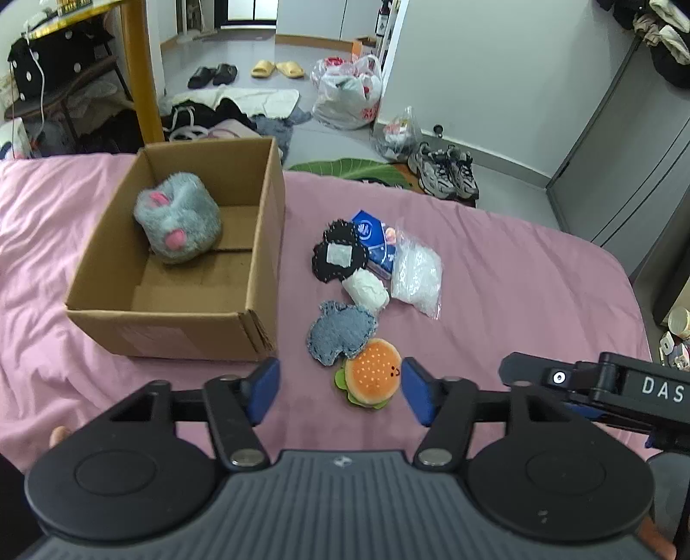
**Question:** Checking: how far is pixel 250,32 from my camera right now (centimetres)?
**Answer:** 194.1

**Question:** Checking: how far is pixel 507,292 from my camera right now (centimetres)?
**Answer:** 33.3

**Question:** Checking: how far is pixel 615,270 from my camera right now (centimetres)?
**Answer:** 38.4

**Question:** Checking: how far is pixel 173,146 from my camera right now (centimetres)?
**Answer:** 26.7

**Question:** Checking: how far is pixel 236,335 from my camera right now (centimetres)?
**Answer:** 19.1

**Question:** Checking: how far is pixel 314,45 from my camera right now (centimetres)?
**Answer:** 180.0

